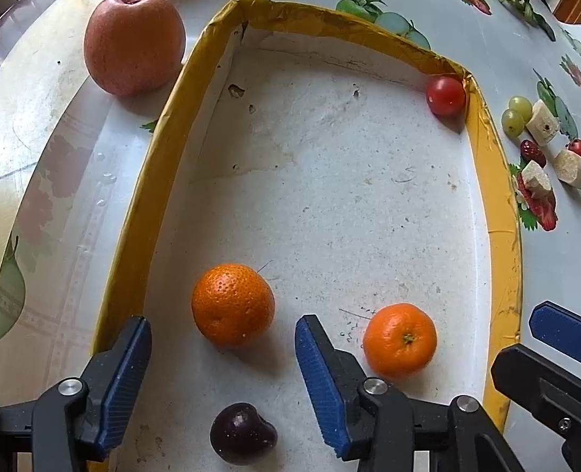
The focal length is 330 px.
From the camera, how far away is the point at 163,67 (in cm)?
17.3

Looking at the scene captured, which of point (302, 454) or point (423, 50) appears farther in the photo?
point (423, 50)

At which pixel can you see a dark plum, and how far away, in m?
(243, 434), 0.114 m

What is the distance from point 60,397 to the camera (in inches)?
2.39

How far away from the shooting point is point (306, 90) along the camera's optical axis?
0.209m

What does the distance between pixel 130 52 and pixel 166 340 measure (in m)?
0.160

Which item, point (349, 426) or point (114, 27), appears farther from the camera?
point (114, 27)

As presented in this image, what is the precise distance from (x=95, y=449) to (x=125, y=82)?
0.635ft

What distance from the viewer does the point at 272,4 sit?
18.0cm

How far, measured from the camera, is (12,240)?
0.108 metres

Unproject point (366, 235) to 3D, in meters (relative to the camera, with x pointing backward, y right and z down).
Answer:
(-0.181, 0.042, 0.000)

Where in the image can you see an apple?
(133, 42)

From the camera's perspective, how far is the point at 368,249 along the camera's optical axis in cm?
17.8

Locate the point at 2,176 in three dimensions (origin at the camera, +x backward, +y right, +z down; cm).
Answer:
(-18.9, -22.9, -5.1)

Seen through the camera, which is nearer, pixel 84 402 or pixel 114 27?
pixel 84 402

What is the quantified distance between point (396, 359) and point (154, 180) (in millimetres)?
131

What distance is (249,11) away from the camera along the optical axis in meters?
0.182

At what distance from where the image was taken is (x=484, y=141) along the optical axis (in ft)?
0.630

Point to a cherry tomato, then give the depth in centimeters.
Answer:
(446, 95), 20.4 centimeters

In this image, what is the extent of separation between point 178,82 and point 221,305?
10.4 cm
